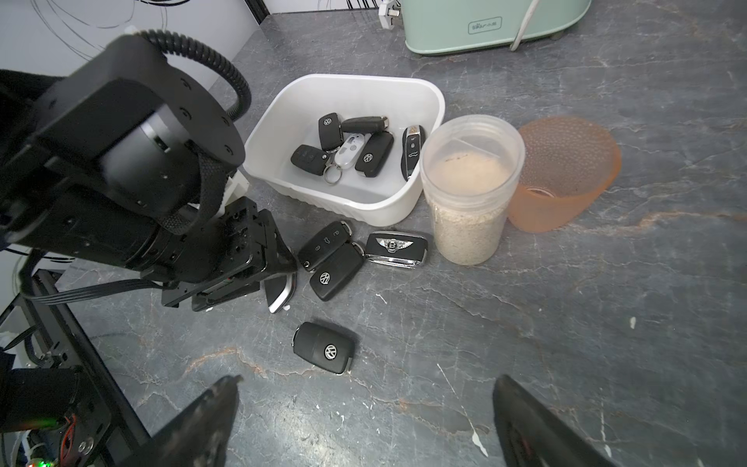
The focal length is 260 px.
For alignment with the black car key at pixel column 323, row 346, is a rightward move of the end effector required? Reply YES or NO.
NO.
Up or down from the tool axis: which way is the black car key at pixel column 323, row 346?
down
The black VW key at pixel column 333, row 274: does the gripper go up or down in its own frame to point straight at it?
down
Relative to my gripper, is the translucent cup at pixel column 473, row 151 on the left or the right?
right
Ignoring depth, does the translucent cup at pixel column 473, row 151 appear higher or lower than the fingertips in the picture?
Higher.
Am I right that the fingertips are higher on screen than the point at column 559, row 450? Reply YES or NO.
YES.
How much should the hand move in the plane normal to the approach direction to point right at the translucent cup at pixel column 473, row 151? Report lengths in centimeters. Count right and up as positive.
7.0, 5.5
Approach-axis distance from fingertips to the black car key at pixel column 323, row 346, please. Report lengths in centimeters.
12.2
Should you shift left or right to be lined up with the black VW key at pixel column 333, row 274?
left
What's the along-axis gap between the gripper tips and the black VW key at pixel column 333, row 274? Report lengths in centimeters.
17.6
